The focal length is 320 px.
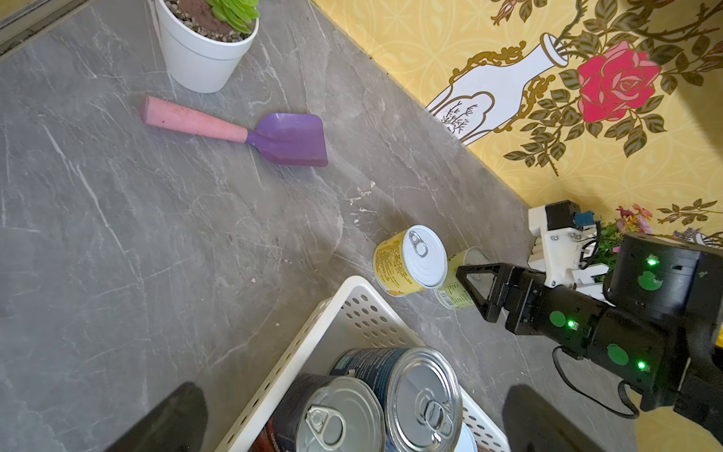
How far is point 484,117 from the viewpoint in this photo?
62.2 cm

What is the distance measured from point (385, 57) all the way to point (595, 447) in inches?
23.95

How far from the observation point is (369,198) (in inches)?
18.03

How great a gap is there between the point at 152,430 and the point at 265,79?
41.6 cm

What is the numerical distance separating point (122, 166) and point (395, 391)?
31.2 centimetres

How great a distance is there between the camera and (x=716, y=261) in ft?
0.809

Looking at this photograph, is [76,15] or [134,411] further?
[76,15]

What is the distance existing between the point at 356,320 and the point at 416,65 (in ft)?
1.475

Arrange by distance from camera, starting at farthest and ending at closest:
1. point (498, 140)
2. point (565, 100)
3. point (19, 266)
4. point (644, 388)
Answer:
point (498, 140) → point (565, 100) → point (644, 388) → point (19, 266)

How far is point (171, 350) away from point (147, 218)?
0.380ft

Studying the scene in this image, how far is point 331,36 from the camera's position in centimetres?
51.7

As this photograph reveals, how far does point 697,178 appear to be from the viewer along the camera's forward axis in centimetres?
60.2

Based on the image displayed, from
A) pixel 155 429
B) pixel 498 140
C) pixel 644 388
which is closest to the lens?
pixel 155 429

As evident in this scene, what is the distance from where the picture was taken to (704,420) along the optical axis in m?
0.237

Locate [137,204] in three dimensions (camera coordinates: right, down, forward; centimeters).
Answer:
(-21.1, -1.9, 28.7)

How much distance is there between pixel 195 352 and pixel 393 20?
0.539 meters

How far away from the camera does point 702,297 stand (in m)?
0.250

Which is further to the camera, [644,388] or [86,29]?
[86,29]

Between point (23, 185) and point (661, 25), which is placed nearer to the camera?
point (23, 185)

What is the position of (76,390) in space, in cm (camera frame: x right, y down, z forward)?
(-21.5, 11.5, 22.9)

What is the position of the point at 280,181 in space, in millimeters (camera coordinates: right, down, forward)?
(-99, -52, 383)

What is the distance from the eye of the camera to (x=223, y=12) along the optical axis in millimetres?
285

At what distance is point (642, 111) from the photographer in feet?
1.768
